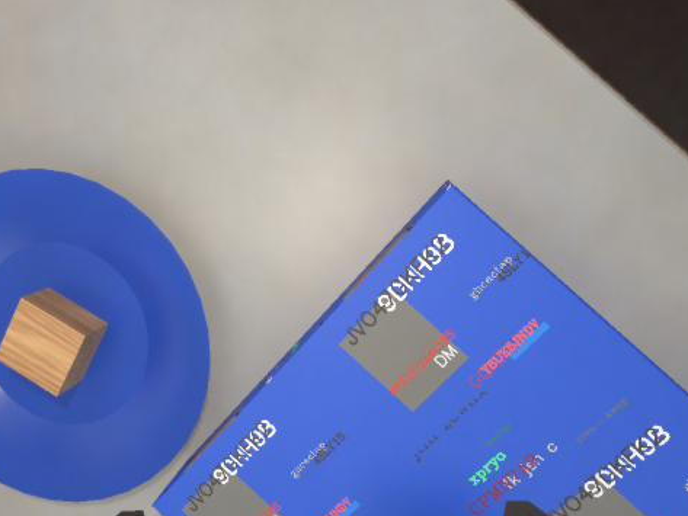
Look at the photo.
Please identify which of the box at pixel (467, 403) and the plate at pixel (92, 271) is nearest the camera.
the box
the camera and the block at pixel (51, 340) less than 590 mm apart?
yep
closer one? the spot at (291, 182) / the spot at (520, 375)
the spot at (520, 375)
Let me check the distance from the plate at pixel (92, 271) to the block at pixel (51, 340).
~42 mm
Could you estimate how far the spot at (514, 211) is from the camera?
~290 mm
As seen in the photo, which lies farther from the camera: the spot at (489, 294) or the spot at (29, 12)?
the spot at (29, 12)
